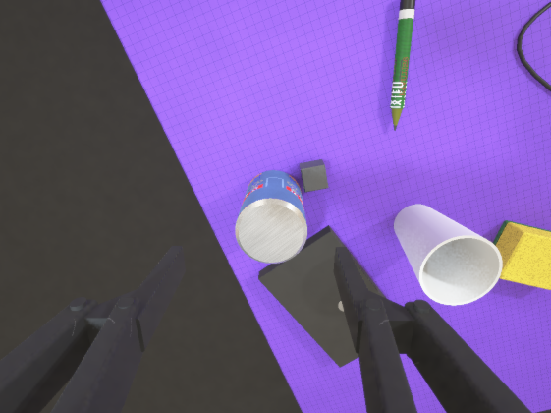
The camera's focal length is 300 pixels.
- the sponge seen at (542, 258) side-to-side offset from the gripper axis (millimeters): 348 to the right
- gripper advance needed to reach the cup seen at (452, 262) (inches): 8.2
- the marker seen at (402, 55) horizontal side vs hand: right
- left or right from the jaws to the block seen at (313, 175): right
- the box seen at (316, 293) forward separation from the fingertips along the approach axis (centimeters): 24.6
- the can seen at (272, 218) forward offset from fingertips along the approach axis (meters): 0.157
